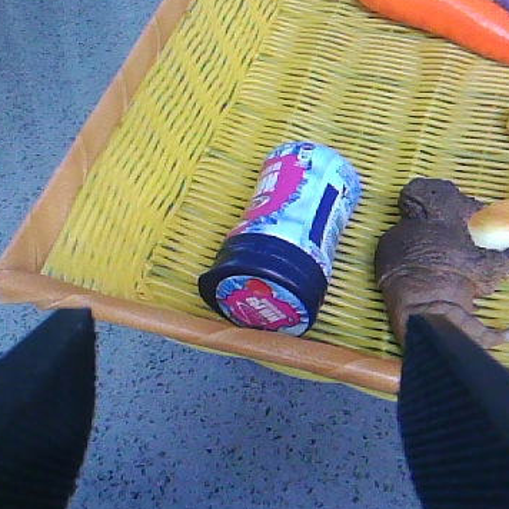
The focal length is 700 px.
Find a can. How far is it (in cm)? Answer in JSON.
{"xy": [290, 228], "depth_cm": 28.3}
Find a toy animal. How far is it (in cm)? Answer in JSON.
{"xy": [442, 259], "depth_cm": 29.9}
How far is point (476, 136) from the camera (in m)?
0.390
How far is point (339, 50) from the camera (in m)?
0.434
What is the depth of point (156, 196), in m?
0.329
